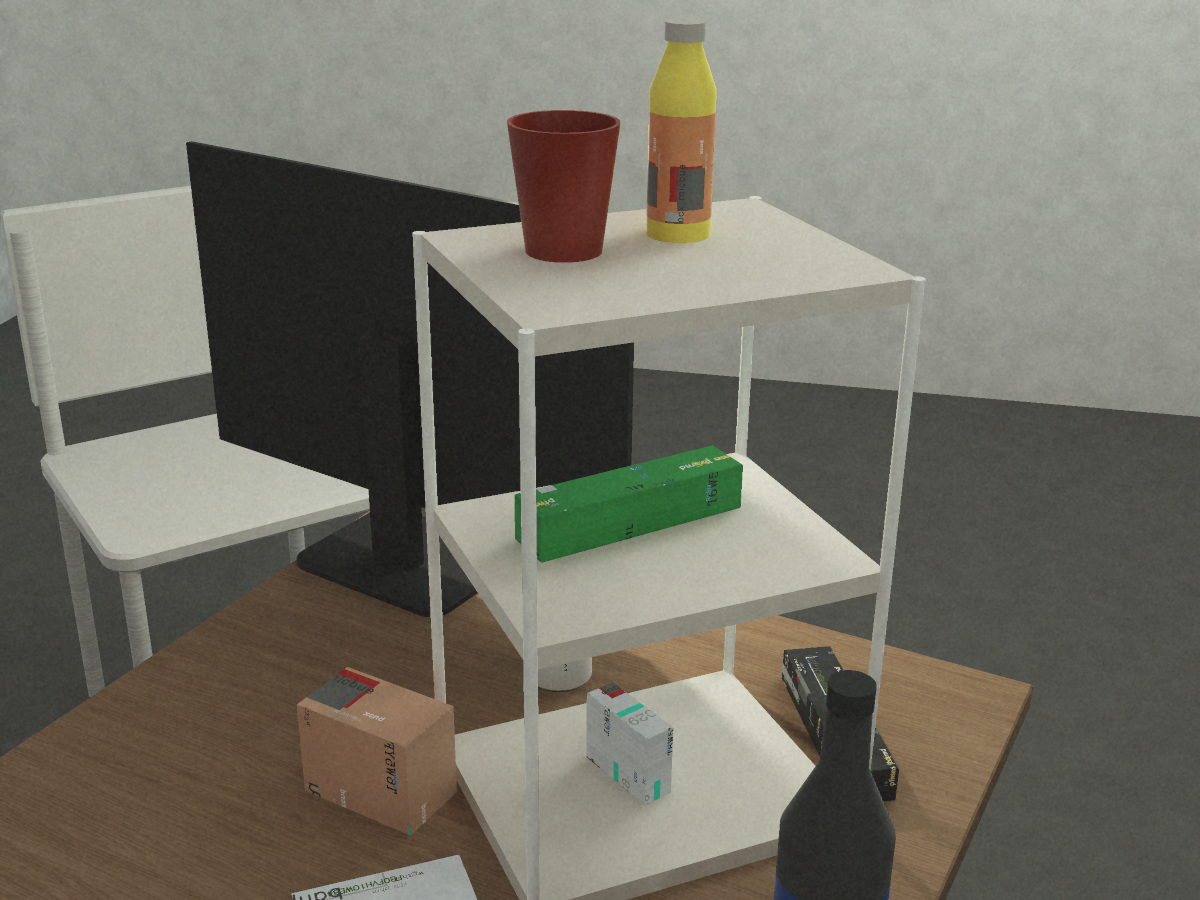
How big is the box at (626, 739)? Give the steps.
Actual size: about 9.4 cm
Opposite edges: (587, 707), (670, 776)
Apparent size = sqrt((670 - 587)^2 + (776 - 707)^2) = 108 px
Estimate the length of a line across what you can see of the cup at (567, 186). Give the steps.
Actual size: about 6.7 cm
Opposite edges: (516, 186), (610, 186)
Apparent size = 610 - 516 = 94 px
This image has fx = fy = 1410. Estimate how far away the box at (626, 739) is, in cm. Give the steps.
Distance from the camera = focal length * actual size / apparent size = 1410 * 9.4 / 108 = 122.7 cm
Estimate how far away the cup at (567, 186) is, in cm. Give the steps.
Distance from the camera = focal length * actual size / apparent size = 1410 * 6.7 / 94 = 100.5 cm
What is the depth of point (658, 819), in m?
1.192
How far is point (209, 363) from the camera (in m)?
2.321
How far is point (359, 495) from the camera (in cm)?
210.6
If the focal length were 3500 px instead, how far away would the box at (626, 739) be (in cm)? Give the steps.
Distance from the camera = focal length * actual size / apparent size = 3500 * 9.4 / 108 = 304.6 cm
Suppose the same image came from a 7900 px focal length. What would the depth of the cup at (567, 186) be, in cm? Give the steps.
Distance from the camera = focal length * actual size / apparent size = 7900 * 6.7 / 94 = 563.1 cm
